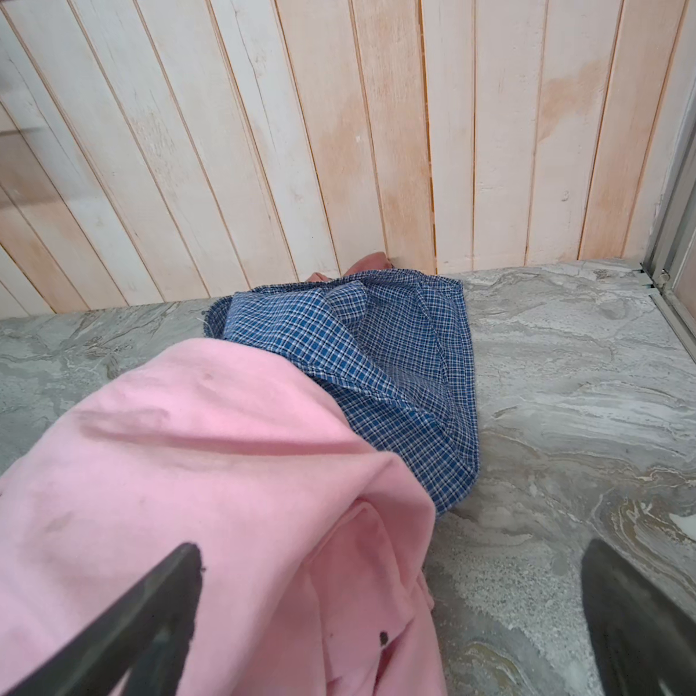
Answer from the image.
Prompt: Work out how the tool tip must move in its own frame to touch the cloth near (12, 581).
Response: left: 12.4 cm, down: 3.8 cm, forward: 2.1 cm

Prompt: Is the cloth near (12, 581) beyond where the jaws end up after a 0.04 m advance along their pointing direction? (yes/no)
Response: no

